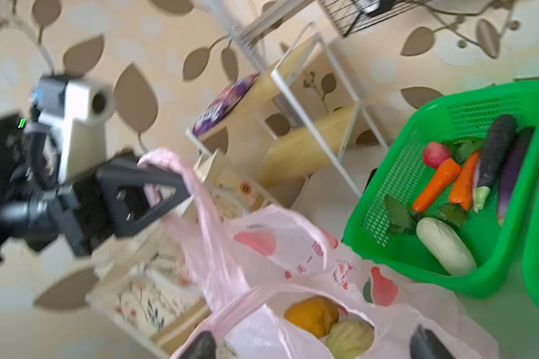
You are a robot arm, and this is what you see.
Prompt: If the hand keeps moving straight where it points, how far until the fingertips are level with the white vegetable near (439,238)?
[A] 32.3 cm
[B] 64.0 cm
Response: A

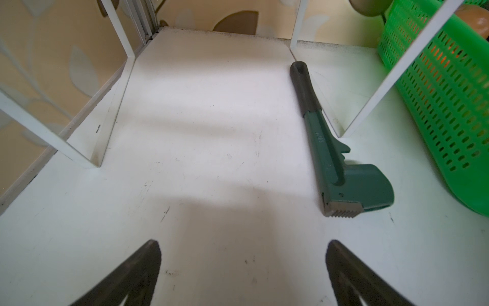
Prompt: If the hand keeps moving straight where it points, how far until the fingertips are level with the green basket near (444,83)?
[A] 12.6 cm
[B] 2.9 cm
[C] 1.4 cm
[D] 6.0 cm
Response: A

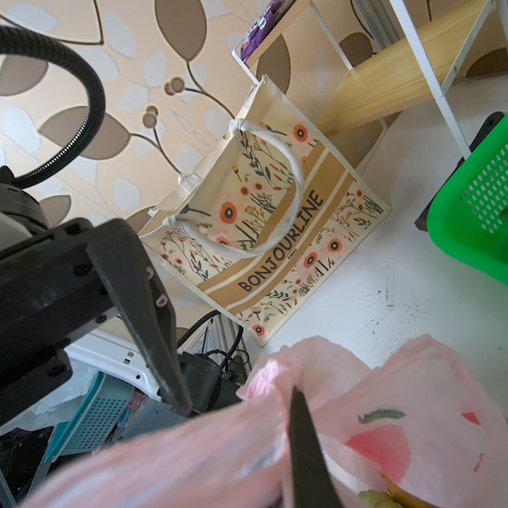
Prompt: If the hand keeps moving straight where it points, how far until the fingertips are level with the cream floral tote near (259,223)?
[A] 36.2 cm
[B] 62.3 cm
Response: A

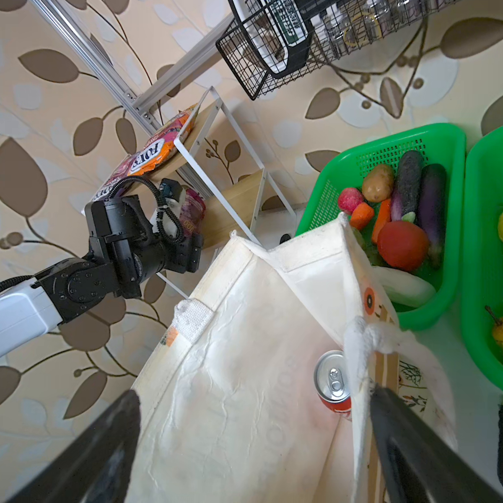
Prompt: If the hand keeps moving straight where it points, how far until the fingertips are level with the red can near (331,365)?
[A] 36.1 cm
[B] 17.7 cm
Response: B

